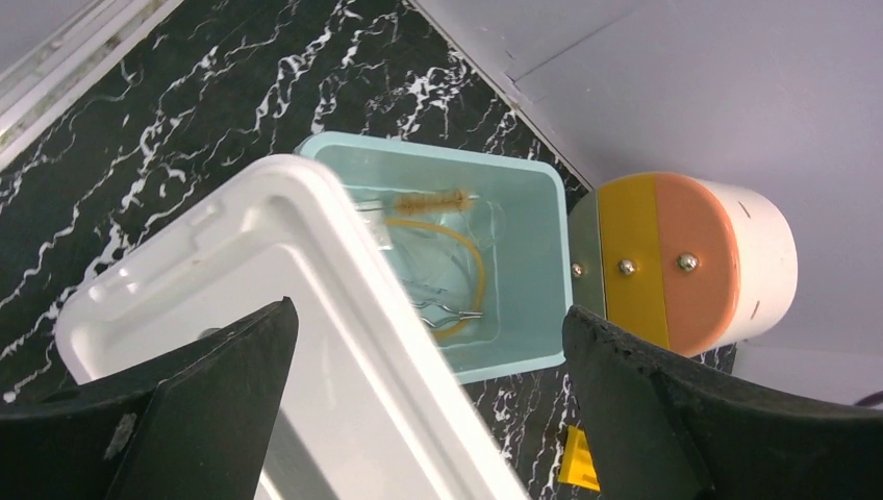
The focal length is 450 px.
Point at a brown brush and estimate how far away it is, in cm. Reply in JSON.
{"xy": [414, 203], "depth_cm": 49.8}
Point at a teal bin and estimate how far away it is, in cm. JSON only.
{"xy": [513, 320], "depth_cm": 53.8}
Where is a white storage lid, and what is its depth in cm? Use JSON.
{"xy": [378, 424], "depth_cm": 23.4}
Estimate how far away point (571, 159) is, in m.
0.73
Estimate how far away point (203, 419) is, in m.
0.09
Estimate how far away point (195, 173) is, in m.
0.43
